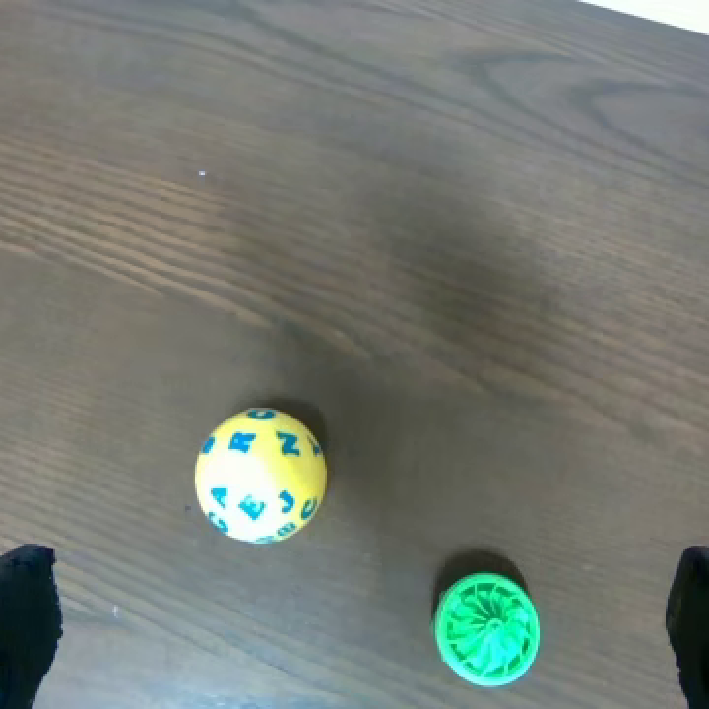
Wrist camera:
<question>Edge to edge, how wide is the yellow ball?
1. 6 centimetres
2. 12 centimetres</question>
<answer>1</answer>
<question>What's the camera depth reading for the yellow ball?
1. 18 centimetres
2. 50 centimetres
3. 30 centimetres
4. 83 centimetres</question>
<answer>3</answer>
